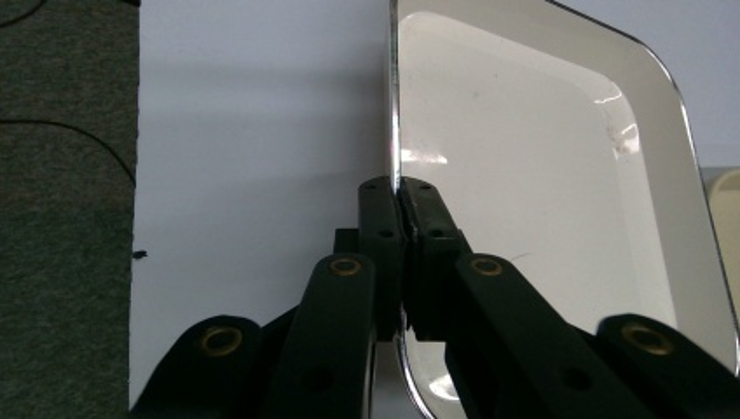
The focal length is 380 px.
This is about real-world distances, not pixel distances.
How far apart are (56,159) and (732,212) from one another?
2.971 ft

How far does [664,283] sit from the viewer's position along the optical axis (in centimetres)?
16.2

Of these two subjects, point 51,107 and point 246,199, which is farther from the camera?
point 51,107

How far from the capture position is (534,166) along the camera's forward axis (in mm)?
152

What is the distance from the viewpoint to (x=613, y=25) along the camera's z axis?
0.633 feet

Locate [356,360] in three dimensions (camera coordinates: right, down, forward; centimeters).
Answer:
(-0.2, 2.1, 5.2)

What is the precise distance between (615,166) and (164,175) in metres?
0.182

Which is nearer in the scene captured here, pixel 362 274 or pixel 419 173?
pixel 362 274

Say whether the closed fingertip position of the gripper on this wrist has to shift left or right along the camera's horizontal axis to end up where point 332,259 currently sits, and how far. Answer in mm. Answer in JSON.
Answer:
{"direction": "left", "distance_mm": 17}

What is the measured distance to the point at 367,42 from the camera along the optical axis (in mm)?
146

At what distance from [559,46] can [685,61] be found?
94 mm

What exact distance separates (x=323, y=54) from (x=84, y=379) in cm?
75.0

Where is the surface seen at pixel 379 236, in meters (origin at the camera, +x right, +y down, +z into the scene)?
(0.002, 0.006, 0.081)

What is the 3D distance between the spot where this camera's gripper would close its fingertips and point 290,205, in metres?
0.038

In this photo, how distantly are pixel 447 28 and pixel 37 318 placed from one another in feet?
2.598

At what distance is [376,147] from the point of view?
5.32 inches

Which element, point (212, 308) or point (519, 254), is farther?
point (519, 254)

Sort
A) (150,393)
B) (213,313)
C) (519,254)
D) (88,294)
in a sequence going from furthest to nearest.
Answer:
1. (88,294)
2. (519,254)
3. (213,313)
4. (150,393)

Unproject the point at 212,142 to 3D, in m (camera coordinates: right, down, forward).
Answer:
(-0.050, -0.022, 0.120)

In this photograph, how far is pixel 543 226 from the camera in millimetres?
145

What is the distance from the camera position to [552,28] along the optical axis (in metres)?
0.159

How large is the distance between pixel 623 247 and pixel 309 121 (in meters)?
0.141

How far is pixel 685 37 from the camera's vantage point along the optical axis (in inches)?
8.21

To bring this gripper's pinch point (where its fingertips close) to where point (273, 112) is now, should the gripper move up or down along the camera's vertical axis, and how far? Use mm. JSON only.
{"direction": "up", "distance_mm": 35}

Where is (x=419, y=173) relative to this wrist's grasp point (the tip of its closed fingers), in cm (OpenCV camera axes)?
(0.7, -1.4, 1.7)

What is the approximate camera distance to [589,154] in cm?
16.6

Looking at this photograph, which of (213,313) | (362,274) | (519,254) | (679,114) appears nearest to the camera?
(362,274)
